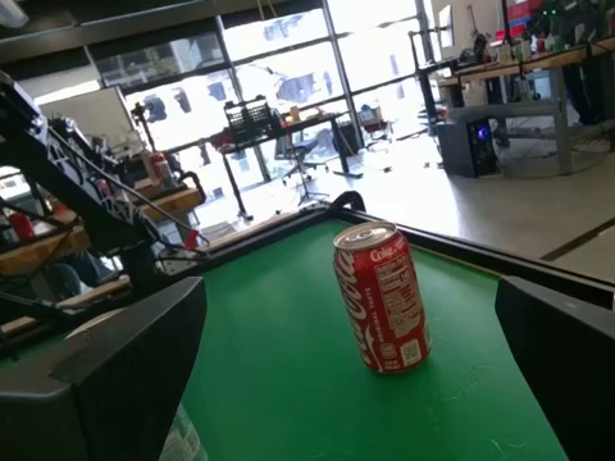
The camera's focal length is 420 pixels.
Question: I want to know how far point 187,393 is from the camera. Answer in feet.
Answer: 1.3 ft.

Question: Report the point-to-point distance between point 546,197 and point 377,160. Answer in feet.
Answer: 7.0 ft.

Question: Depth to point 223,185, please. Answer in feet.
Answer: 13.7 ft.

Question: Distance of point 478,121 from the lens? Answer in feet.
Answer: 10.6 ft.

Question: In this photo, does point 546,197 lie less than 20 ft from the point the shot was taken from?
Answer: Yes.

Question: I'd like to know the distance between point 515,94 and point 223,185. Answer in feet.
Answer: 9.0 ft.

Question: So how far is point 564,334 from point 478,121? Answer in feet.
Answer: 11.5 ft.

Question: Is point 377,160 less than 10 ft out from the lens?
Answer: No.

